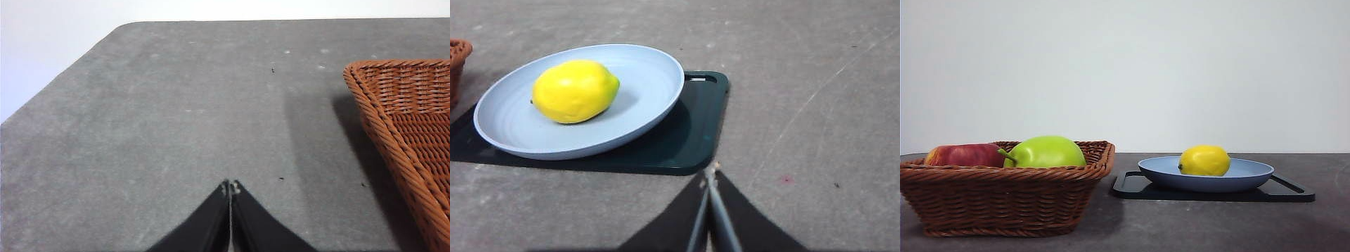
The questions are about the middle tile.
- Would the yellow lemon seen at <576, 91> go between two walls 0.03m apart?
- No
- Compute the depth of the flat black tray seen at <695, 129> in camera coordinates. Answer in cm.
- About 34.0cm.
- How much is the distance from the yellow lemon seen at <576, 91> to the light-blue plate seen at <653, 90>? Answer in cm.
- Somewhere around 8.4cm.
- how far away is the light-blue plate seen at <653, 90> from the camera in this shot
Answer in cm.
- Roughly 38.7cm from the viewpoint.
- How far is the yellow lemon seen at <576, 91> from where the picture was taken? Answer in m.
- Roughly 0.328m.
